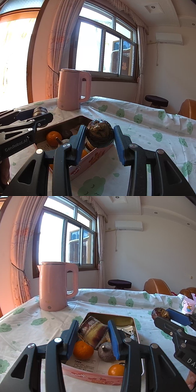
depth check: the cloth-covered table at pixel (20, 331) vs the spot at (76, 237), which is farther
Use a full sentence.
From the camera's viewpoint, the farther of the cloth-covered table at pixel (20, 331) and the spot at (76, 237) is the spot at (76, 237).
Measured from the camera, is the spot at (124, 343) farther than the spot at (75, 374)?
no
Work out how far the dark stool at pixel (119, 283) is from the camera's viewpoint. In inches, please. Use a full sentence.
Seen from the camera, the dark stool at pixel (119, 283) lies at a depth of 81.6 in.
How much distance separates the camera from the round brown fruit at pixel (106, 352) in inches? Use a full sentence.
The depth at the round brown fruit at pixel (106, 352) is 5.9 in.
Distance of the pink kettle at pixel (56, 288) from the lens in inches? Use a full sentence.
The pink kettle at pixel (56, 288) appears at a camera distance of 14.1 in.
